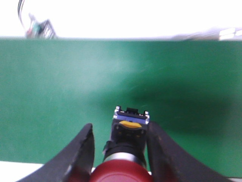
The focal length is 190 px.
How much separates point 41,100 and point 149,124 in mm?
142

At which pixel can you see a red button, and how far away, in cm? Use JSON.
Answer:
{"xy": [119, 175], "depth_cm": 8.3}

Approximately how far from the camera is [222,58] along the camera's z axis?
0.586 feet

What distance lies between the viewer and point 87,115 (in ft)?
0.680

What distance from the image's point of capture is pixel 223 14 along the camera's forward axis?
0.233 meters

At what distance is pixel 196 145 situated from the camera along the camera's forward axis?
0.205 metres

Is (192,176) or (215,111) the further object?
(215,111)

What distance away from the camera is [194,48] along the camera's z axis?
0.178 m

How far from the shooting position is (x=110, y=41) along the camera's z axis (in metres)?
0.183

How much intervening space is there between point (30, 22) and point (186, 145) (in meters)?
0.252

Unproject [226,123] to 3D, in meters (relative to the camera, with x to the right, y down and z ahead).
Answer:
(0.111, 0.038, 0.196)

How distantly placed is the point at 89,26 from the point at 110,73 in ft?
0.316

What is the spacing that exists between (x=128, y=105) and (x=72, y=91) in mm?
62

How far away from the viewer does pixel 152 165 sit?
102mm

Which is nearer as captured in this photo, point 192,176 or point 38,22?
point 192,176

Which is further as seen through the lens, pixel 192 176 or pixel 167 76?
pixel 167 76

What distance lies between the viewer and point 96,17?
248 mm

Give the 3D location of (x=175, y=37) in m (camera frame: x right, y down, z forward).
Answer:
(0.073, -0.065, 0.246)
